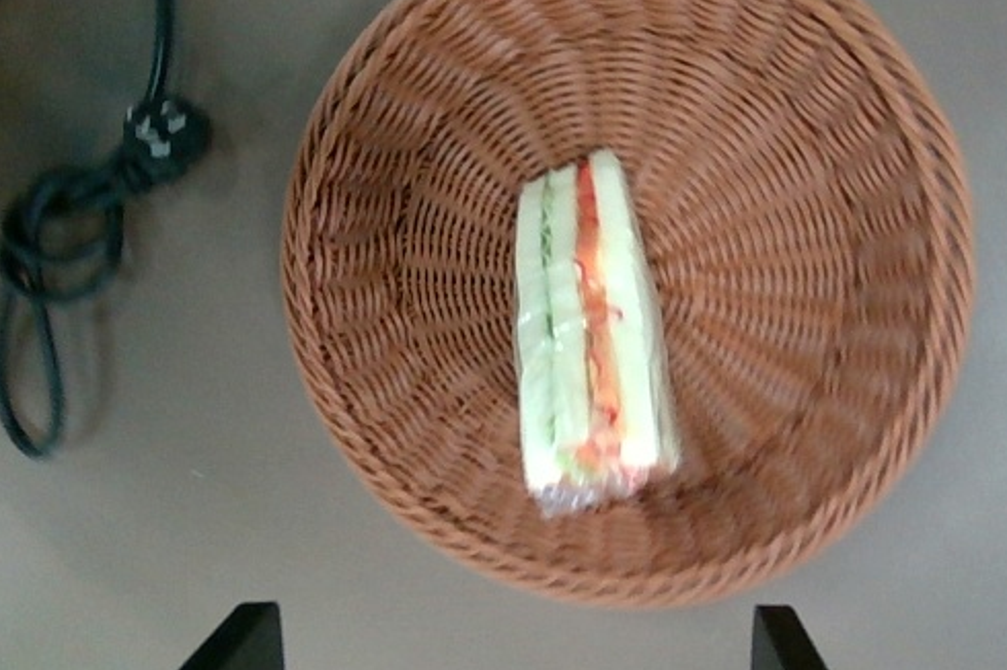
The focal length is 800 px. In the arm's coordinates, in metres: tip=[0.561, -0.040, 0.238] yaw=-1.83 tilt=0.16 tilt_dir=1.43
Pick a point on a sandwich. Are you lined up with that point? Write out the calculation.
Sandwich: pixel (590, 333)
Where the gripper would land: (598, 448)
Gap right in the image ≈ -0.006 m
Gap up in the image ≈ 0.037 m
Image right, in the arm's axes = (cos(yaw), sin(yaw)) = (cos(-1.83), sin(-1.83)) = (-0.256, -0.967)
Image up, in the arm's axes = (-sin(yaw), cos(yaw)) = (0.967, -0.256)
Move = gap right * image right + gap up * image up = -0.006 * (-0.256, -0.967) + 0.037 * (0.967, -0.256) = (0.037, -0.004) m
Goal = tip + move = (0.561, -0.040) + (0.037, -0.004) = (0.598, -0.044) m
Distance to move = sqrt(0.037^2 + (-0.004)^2) = 0.037 m
Lined up (within 0.02 m)? 0.037 >= 0.02, so no
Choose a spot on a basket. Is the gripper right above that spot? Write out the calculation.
Basket: pixel (855, 124)
Where the gripper would land: (598, 448)
Gap right in the image ≈ 0.097 m
Gap up in the image ≈ 0.117 m
Image right, in the arm's axes = (cos(yaw), sin(yaw)) = (cos(-1.83), sin(-1.83)) = (-0.256, -0.967)
Image up, in the arm's axes = (-sin(yaw), cos(yaw)) = (0.967, -0.256)
Move = gap right * image right + gap up * image up = 0.097 * (-0.256, -0.967) + 0.117 * (0.967, -0.256) = (0.088, -0.124) m
Goal = tip + move = (0.561, -0.040) + (0.088, -0.124) = (0.649, -0.164) m
Distance to move = sqrt(0.088^2 + (-0.124)^2) = 0.152 m
Lined up (within 0.02 m)? 0.152 >= 0.02, so no
